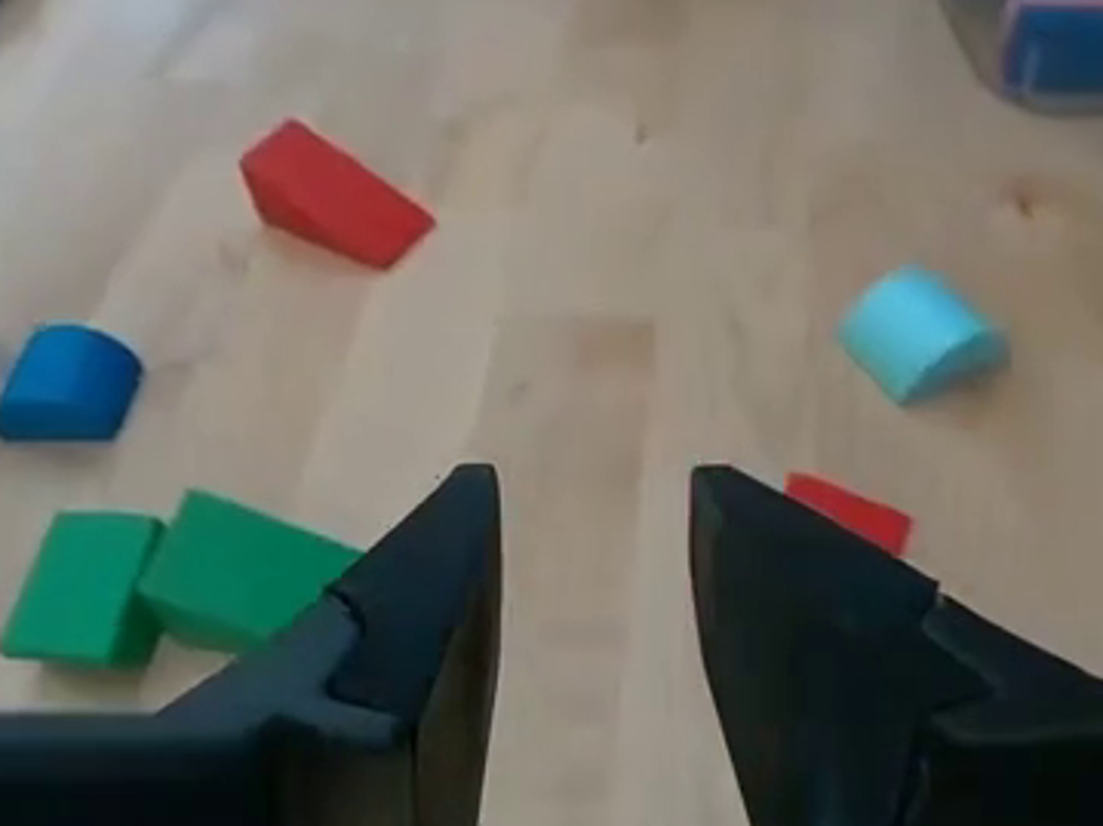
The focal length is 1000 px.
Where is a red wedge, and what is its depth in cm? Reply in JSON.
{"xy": [330, 194], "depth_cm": 34.2}
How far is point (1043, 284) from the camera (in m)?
0.30
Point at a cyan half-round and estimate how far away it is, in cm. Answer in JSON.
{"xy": [920, 336], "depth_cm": 26.9}
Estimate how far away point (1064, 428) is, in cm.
26.3
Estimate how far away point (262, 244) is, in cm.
35.1
